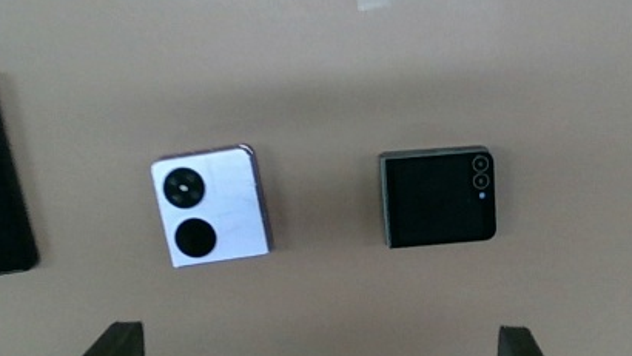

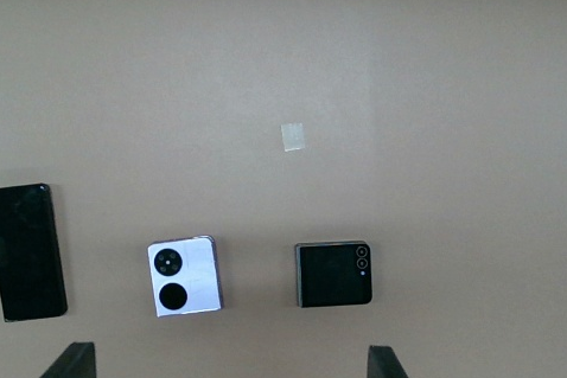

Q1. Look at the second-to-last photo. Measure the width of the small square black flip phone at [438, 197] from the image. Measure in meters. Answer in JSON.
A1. {"answer_m": 0.083}

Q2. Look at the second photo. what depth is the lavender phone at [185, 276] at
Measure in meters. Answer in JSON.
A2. {"answer_m": 0.518}

